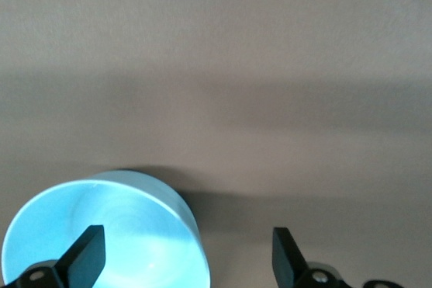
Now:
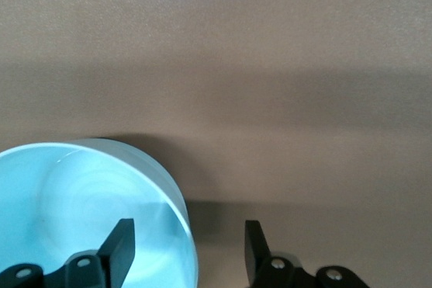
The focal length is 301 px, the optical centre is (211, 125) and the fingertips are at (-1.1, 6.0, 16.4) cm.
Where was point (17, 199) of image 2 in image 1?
[54, 226]
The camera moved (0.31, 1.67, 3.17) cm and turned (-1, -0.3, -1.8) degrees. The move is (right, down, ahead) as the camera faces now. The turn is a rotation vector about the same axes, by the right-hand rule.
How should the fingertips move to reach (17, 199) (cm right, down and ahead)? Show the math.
In image 1: (54, 226)
Lens distortion: small
Without the rotation = (54, 226) rotated by (1, 0.3, 1.8) degrees = (54, 215)
Shift in x = 54 - 17 = 37 px
Pixels from centre = 54 - 211 = -157 px
Depth = (focal length · move right - pixels from centre · move ahead) / shift = (301 · 0.31 - (-157) · 3.17) / 37 = (93.31 - (-497.69)) / 37 = 591 / 37 = 16.0 cm
Right of the camera = (x - centre x) · depth / focal length = (17 - 211) · 16.0 / 301 = -10.3 cm
Down from the camera = (y - centre y) · depth / focal length = (199 - 125) · 16.0 / 301 = 3.9 cm
Offset = (right, down, depth) - fingertips = (-10.3, 3.9, 16.0) - (-1.1, 6.0, 16.4) = (-9.2, -2.1, -0.4) cm
Between the fingers? no
